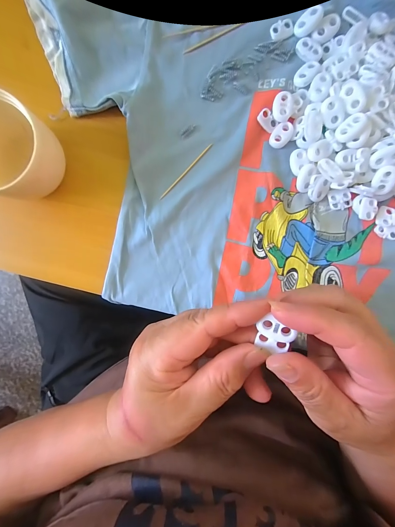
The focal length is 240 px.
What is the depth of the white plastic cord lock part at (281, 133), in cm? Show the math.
Endpoints: (292, 124), (270, 146)
Physical span ≈ 2.5 cm
Apparent span = √((292 − 270)² + (146 − 124)²) = 31 px
Depth = focal length × physical span ÷ apparent span = 240 × 2.5 ÷ 31 = 19.4 cm
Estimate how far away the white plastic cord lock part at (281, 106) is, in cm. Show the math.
Endpoints: (282, 91), (282, 122)
Physical span ≈ 2.5 cm
Apparent span = 122 − 91 = 31 px
Depth = focal length × physical span ÷ apparent span = 240 × 2.5 ÷ 31 = 19.4 cm
